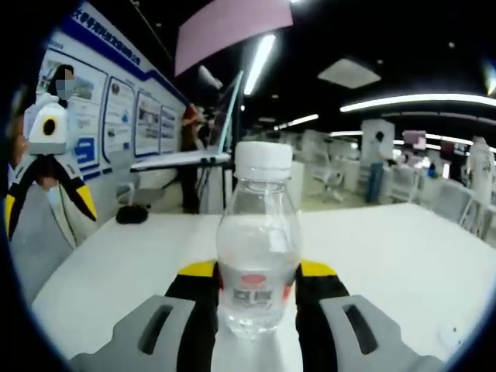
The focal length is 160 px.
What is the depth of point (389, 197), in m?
2.136
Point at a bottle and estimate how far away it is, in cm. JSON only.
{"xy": [259, 236], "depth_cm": 8.7}
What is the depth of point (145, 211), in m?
0.349
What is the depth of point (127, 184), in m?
1.249
